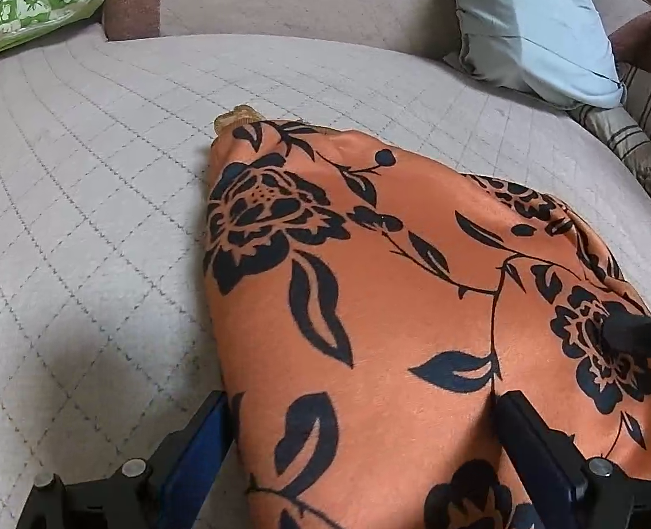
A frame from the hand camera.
1. So how far away from us is point column 292, row 248 in this picture?
120 millimetres
2. Any idea how far point column 336, row 342 is from point column 613, row 299?
161 millimetres
3. Where along the depth axis is point column 330, row 197, counting from the camera?
146 millimetres
4. Guess how far point column 613, row 299 is from the lens.
147 millimetres
5. Say how far point column 292, row 248 is from point column 166, row 178.
133 millimetres
6. Quick check: how far is point column 367, row 343 from point column 330, row 197?
68 millimetres
7. What's the depth of point column 166, row 178 in this frame?
204 millimetres
8. Looking at this photo, what's the depth of point column 511, row 462?
88 millimetres
